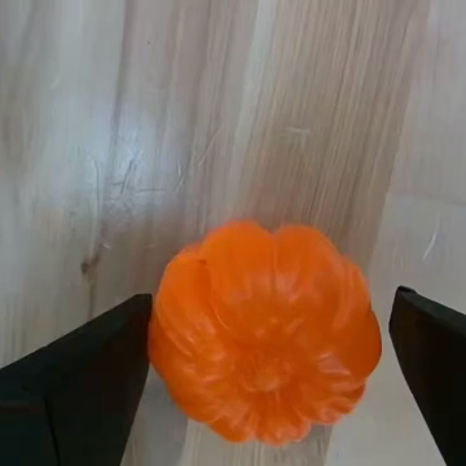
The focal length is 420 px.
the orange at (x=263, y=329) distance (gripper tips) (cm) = 3.0
